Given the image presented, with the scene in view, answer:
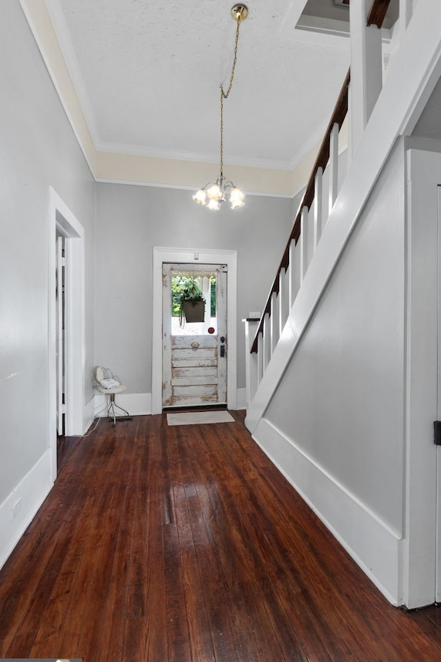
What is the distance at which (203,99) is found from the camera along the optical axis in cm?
348

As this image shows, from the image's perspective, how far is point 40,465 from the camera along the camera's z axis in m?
2.35

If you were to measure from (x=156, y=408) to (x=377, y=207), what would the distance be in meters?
3.76

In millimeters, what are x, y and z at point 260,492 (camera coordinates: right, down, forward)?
(296, 1185, 2530)

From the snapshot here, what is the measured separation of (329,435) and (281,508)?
2.07ft

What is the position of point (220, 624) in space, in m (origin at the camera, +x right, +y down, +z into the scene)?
(0.00, 1.21, 1.43)

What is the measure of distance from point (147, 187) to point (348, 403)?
3.91 m

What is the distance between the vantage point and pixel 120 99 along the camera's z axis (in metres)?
3.49

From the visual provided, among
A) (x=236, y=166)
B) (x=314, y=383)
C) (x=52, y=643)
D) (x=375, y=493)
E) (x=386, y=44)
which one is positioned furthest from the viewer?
(x=236, y=166)

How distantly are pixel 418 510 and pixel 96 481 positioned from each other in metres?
2.23

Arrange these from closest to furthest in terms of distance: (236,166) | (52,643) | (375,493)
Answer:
(52,643) < (375,493) < (236,166)

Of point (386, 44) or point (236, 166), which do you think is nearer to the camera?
point (386, 44)

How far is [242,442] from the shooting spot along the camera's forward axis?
11.7 ft

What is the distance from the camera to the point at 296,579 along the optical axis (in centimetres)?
169

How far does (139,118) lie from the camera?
3822 mm

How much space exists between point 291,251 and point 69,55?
2.49 meters

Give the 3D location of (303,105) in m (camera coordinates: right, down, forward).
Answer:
(0.89, -2.42, 3.61)

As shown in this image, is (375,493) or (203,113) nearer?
(375,493)

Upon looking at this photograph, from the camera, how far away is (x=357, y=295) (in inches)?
71.6

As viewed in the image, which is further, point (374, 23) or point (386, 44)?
point (386, 44)

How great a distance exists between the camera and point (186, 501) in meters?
2.40

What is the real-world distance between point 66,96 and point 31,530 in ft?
10.9

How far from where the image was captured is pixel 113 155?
14.6ft
